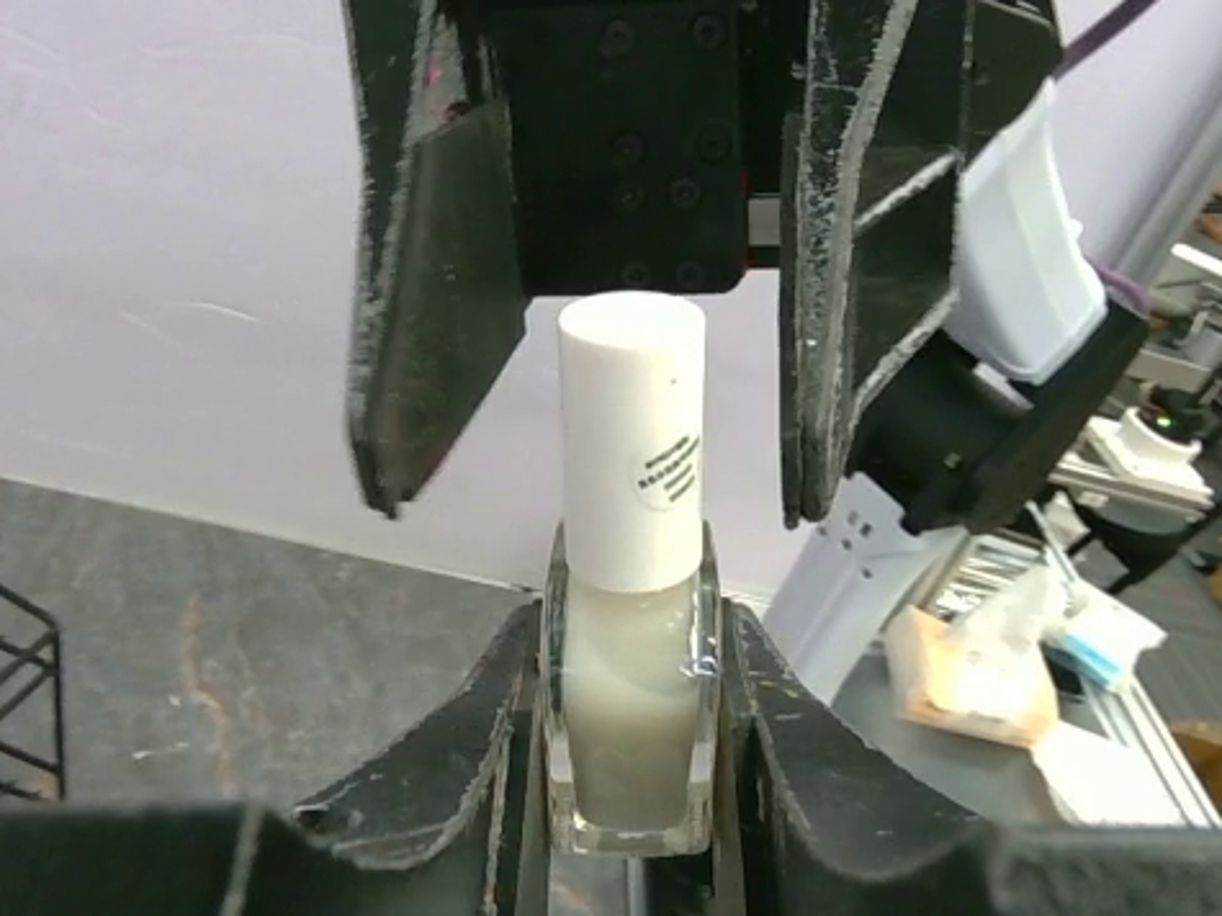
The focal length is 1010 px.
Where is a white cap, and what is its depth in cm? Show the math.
Pixel: (631, 348)
Edge pixels: (631, 292), (631, 593)
Span in the image = 593 - 292 = 301 px
Physical span ≈ 3.1 cm
Distance = focal length · physical span / span in the image = 1010 · 3.1 / 301 = 10.4 cm
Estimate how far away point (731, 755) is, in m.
0.107
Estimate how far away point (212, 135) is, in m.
0.694
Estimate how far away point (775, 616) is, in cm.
59.7
